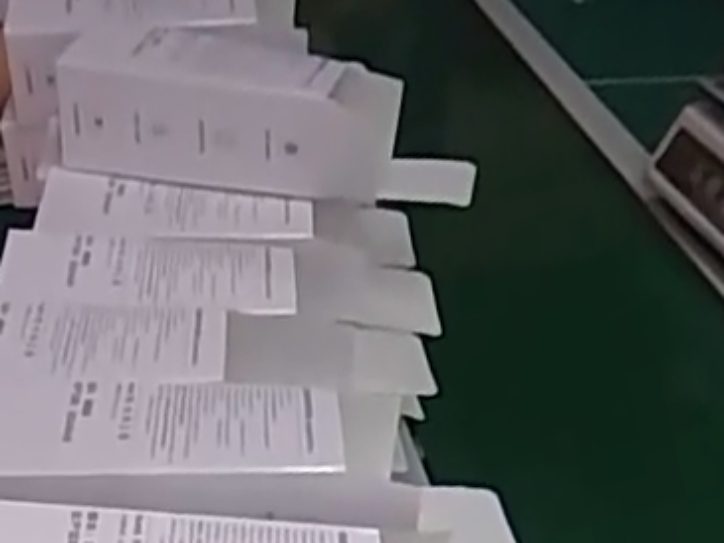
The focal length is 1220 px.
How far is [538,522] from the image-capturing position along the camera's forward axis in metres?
1.196

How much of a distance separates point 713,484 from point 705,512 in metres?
0.026

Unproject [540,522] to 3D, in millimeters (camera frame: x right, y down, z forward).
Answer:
(171, 244, 1193)

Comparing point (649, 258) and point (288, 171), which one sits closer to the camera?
point (288, 171)

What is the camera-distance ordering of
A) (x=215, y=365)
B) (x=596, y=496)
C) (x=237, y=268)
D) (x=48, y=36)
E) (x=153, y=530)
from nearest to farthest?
(x=153, y=530) → (x=215, y=365) → (x=237, y=268) → (x=48, y=36) → (x=596, y=496)

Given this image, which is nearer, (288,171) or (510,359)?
(288,171)

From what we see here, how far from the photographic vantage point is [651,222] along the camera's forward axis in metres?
1.200

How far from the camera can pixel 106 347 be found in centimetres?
59.2

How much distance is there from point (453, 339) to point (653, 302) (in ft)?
0.822

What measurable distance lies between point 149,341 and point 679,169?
2.269 ft

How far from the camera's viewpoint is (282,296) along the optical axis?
2.107ft

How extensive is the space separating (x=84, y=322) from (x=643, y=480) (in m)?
0.694

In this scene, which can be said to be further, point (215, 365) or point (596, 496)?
point (596, 496)

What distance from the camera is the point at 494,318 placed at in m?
1.340

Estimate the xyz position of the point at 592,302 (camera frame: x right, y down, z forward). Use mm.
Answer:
(225, 33, 1256)

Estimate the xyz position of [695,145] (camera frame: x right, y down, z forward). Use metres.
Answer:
(0.293, -0.109, 1.151)

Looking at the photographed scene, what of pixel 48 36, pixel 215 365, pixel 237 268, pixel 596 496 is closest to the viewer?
pixel 215 365

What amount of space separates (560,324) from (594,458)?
0.151 meters

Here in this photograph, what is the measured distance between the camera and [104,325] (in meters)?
0.616

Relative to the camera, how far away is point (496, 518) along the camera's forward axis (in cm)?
59.2

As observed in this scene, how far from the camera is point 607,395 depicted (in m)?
1.199

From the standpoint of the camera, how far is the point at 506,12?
203.6cm

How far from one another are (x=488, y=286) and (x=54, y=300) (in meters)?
0.831
